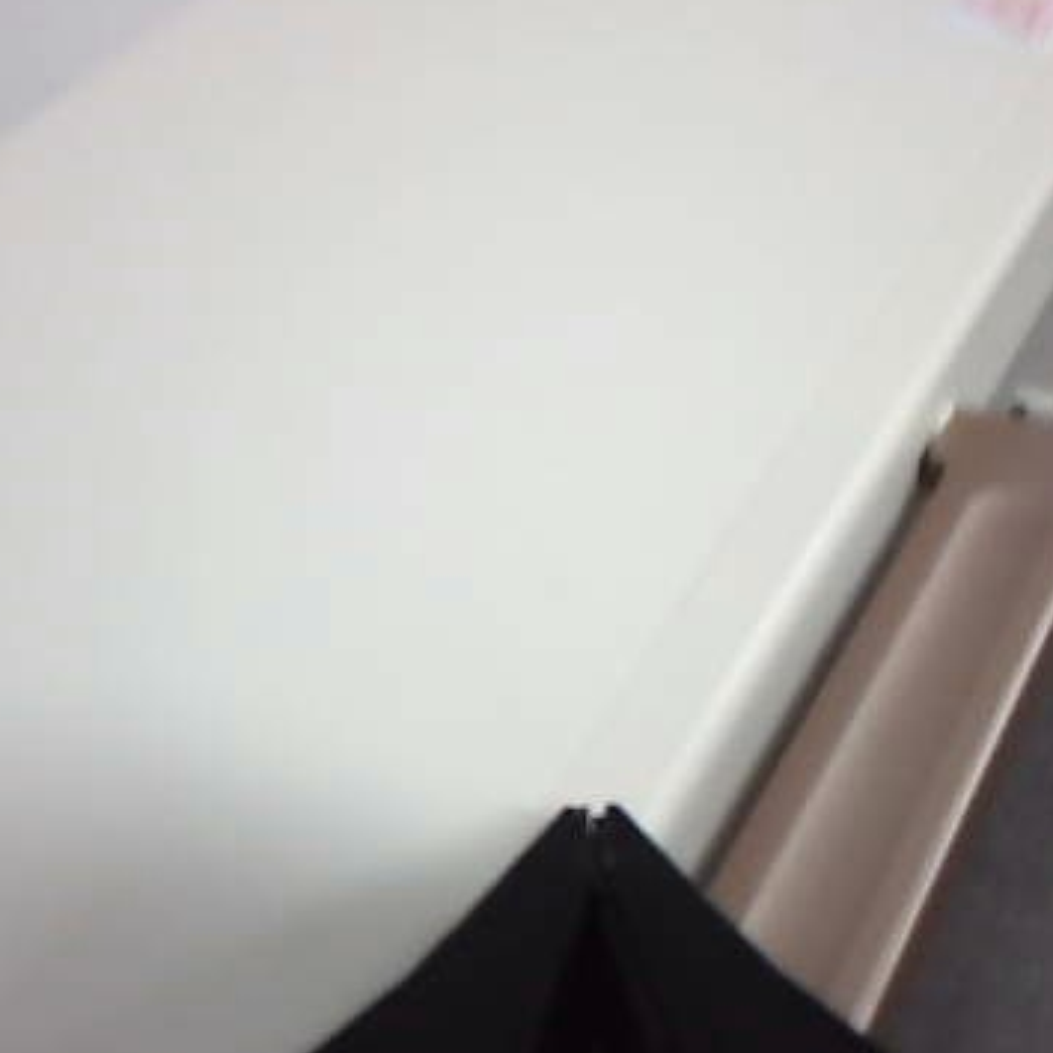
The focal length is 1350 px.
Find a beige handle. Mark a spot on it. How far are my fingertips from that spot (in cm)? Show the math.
Where the fingertips would meet: at (601, 904), depth ≈ 12.3 cm
Beige handle: at (926, 712), depth ≈ 16.9 cm
Ahead = object depth - fingertip depth = 16.9 - 12.3 = 4.6 cm
Right of the fingertips ≈ 4.1 cm
Down from the fingertips ≈ -1.3 cm
Straight-line distance = √(ahead² + right² + down²) = √(4.6² + 4.1² + (-1.3)²) = 6.3 cm
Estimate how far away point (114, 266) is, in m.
0.230
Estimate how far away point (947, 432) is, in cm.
19.5
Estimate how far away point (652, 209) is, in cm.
21.8
